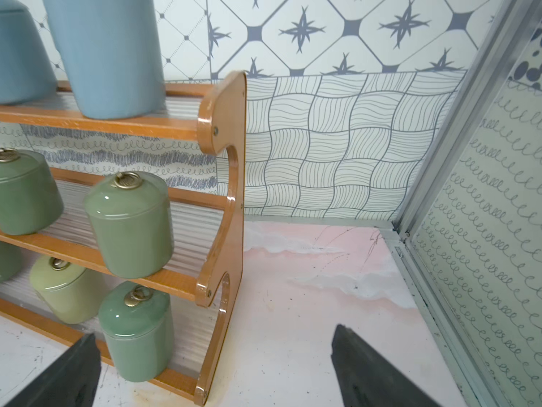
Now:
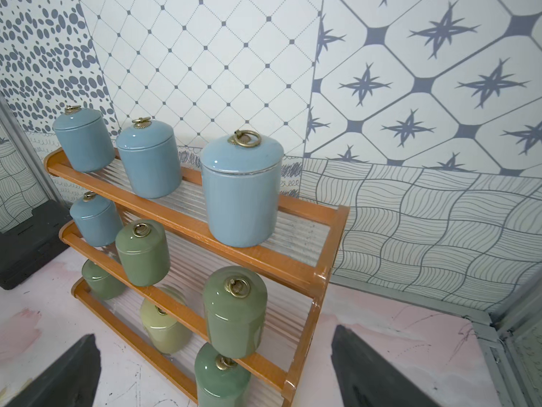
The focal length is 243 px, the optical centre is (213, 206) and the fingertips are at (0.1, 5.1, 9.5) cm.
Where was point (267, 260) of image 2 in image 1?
[147, 121]
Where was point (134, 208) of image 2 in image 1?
out of view
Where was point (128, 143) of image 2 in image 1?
out of view
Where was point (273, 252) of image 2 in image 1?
[159, 118]
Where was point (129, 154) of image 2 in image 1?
out of view
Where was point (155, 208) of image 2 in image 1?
[16, 110]
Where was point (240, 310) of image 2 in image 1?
[132, 203]
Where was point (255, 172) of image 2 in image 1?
out of view
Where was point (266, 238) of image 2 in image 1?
[152, 110]
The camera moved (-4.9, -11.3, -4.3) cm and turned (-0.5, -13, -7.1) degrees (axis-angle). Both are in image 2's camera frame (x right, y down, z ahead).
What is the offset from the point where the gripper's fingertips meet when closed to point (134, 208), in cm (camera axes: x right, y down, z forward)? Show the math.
In image 1: out of view, so can't triangulate
Estimated depth ≈ 32.8 cm
Right of the camera = (x - centre x) · depth / focal length = (134 - 213) · 32.8 / 243 = -10.7 cm
Down from the camera = (y - centre y) · depth / focal length = (208 - 206) · 32.8 / 243 = 0.3 cm
From the fingertips = (right, down, depth) - fingertips = (-10.7, 0.3, 32.8) - (0.1, 5.1, 9.5) = (-10.8, -4.8, 23.3) cm
Between the fingers? no
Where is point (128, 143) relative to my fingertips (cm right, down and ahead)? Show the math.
In image 1: out of view, so can't triangulate
Estimated depth ≈ 29.4 cm
Right of the camera ≈ -10.3 cm
Down from the camera ≈ -7.1 cm
From the fingertips = (right, down, depth) - fingertips = (-10.3, -7.1, 29.4) - (0.1, 5.1, 9.5) = (-10.4, -12.2, 19.9) cm
Between the fingers? no
